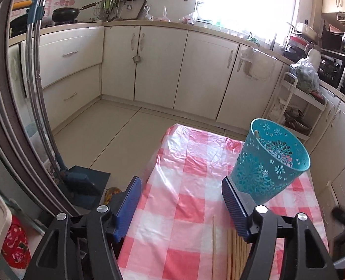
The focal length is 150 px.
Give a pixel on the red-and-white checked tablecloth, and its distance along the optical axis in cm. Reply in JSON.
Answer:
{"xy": [189, 166], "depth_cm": 34.4}

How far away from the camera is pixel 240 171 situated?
0.244 m

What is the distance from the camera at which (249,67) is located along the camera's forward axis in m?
0.847

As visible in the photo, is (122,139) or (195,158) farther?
(122,139)

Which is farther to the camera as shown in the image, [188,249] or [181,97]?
[181,97]

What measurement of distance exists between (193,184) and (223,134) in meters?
1.005

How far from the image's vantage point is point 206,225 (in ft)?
0.782

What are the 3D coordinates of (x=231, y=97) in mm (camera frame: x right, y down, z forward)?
(458, -330, 1076)

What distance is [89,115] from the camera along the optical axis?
1164 millimetres

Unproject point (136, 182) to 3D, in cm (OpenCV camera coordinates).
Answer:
(-2.8, 3.2, 10.9)

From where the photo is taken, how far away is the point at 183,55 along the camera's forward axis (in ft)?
3.232

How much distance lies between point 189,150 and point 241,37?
151.3 centimetres

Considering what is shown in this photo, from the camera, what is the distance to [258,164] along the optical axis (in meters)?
0.199

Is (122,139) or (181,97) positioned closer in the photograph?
(122,139)

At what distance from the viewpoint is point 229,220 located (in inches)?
9.85

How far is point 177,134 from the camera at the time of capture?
42.6cm

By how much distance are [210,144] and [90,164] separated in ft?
2.432

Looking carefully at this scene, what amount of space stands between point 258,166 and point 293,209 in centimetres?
23.9
